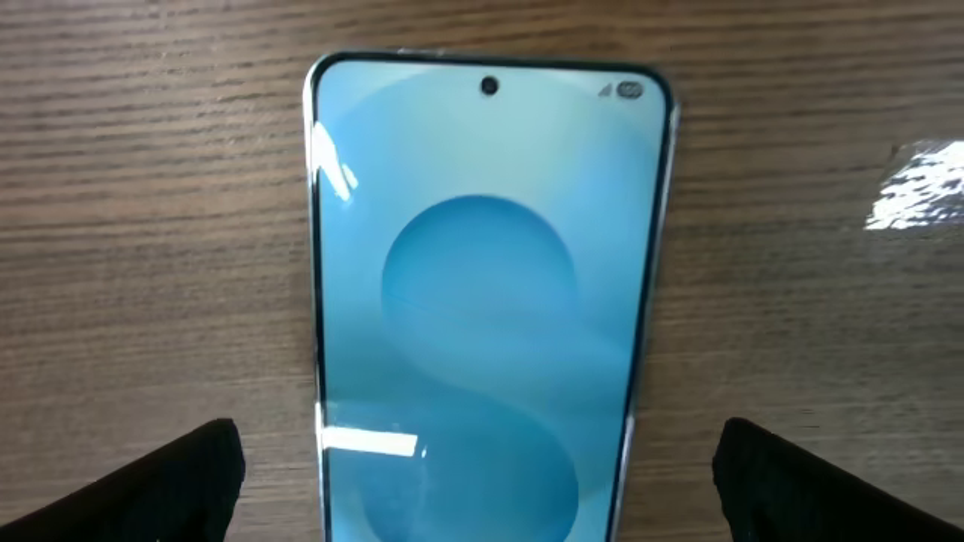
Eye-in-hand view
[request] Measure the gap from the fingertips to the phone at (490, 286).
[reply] Looks like 0.032 metres.
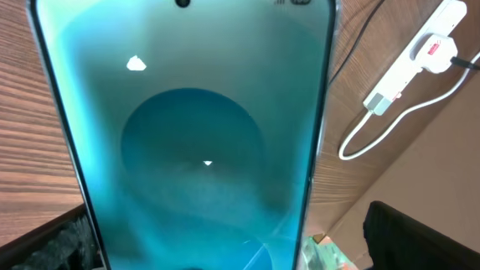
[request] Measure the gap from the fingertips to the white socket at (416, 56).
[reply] Looks like 0.448 metres.
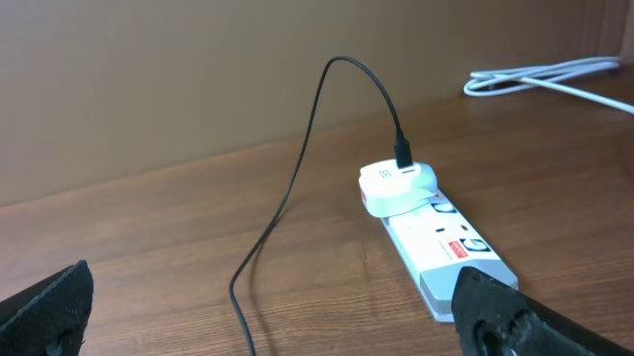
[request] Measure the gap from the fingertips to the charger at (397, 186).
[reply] Looks like 0.273 metres.
